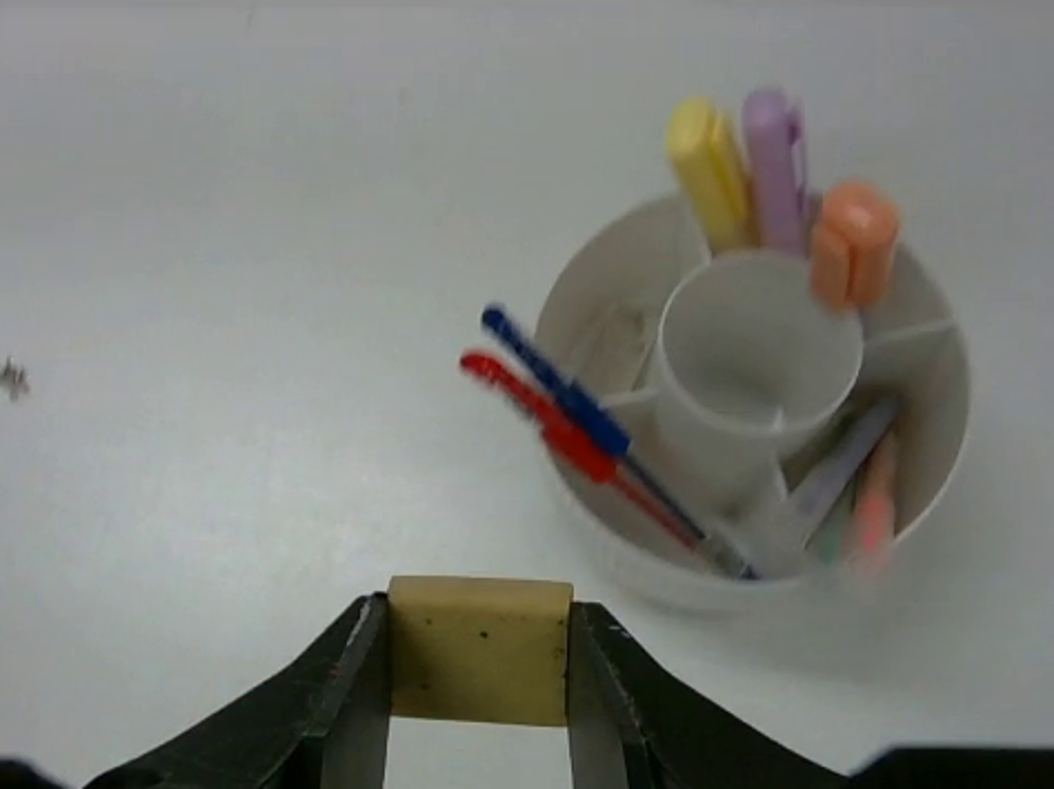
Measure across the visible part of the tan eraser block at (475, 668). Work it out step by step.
Actual size ≈ 2.3 cm
Edge pixels: (473, 719), (481, 579)
Size in the image = √((481 - 473)² + (719 - 579)²) = 140 px
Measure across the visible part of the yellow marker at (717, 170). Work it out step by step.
Actual size ≈ 2.0 cm
Edge pixels: (681, 182), (740, 164)
Size in the image = √((740 - 681)² + (182 - 164)²) = 62 px
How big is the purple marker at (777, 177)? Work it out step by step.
Actual size ≈ 5.1 cm
Edge pixels: (767, 90), (787, 251)
Size in the image = √((787 - 767)² + (251 - 90)²) = 162 px
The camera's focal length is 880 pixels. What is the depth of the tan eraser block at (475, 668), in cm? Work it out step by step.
Distance = focal length · actual size / size in the image = 880 · 2.3 / 140 = 14.5 cm
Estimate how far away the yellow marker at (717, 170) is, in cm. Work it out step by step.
Distance = focal length · actual size / size in the image = 880 · 2.0 / 62 = 28.4 cm
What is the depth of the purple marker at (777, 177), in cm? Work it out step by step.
Distance = focal length · actual size / size in the image = 880 · 5.1 / 162 = 27.7 cm
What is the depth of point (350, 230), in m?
0.423
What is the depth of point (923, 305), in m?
0.285
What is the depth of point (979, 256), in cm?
38.7
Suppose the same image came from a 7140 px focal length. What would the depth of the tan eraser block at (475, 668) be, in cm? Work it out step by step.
Distance = focal length · actual size / size in the image = 7140 · 2.3 / 140 = 117.3 cm
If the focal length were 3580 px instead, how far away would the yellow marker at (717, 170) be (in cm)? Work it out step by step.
Distance = focal length · actual size / size in the image = 3580 · 2.0 / 62 = 115.5 cm
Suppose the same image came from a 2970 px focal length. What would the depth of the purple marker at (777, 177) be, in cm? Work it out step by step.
Distance = focal length · actual size / size in the image = 2970 · 5.1 / 162 = 93.5 cm
